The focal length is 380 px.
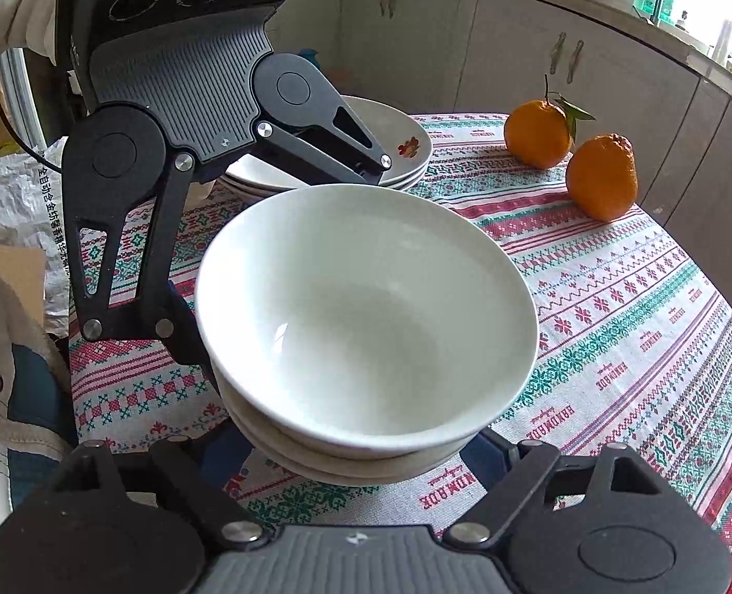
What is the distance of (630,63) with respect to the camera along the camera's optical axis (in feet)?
2.215

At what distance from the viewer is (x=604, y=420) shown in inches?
7.81

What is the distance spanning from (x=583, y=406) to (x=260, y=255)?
8.01 inches

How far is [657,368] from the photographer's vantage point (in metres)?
0.232

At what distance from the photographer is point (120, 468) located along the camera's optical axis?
8.0 centimetres

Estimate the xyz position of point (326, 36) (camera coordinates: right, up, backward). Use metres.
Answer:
(-0.184, 1.310, -1.601)

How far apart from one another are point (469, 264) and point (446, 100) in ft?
4.569

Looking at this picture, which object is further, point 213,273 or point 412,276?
point 412,276

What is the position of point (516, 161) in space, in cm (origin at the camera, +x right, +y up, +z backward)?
(17.7, 16.2, -41.2)

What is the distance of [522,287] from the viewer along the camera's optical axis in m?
0.123

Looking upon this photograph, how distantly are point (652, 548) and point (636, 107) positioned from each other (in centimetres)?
108.6

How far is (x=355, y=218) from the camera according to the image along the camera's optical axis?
0.488ft

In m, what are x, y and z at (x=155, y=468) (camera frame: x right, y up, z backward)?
(-0.053, -0.042, -0.080)

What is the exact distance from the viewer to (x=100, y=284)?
112 mm

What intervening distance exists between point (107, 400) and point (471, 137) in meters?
0.455

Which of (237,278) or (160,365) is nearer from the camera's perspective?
(237,278)

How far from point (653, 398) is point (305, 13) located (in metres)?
1.957

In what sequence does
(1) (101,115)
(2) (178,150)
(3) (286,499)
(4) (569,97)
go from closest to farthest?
(1) (101,115)
(2) (178,150)
(3) (286,499)
(4) (569,97)

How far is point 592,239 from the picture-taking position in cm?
32.7

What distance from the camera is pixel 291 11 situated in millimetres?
1421

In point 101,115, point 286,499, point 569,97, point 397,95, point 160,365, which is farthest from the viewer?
point 397,95

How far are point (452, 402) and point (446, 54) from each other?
1.433 meters
